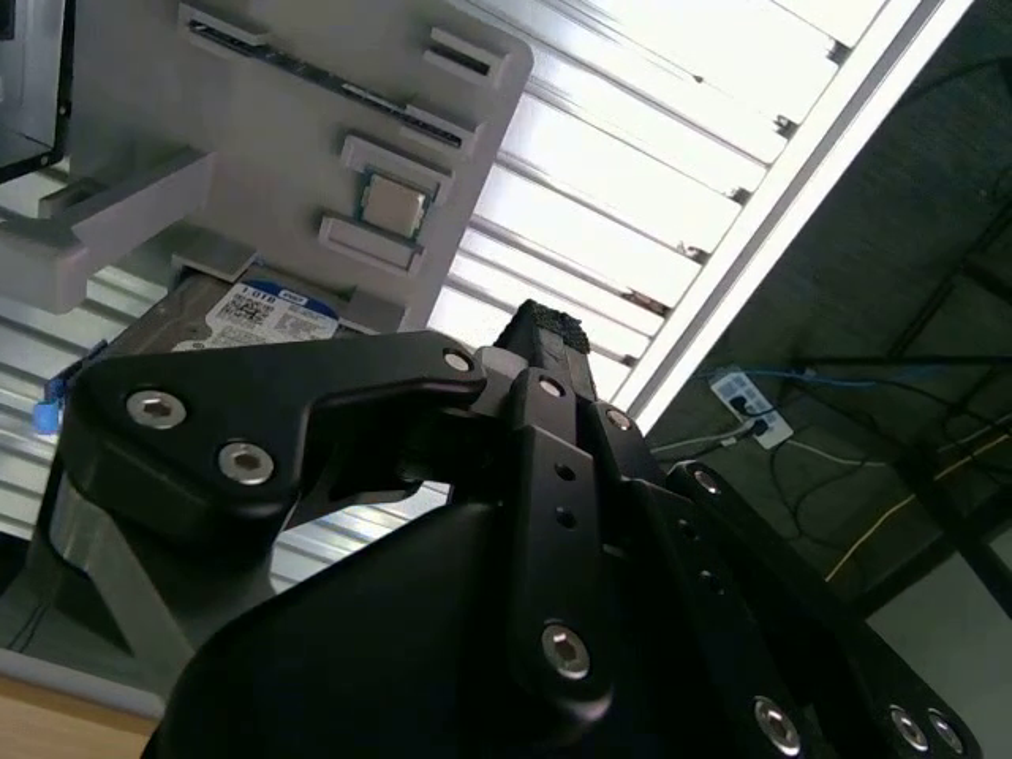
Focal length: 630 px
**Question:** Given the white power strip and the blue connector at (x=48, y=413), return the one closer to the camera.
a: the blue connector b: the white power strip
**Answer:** a

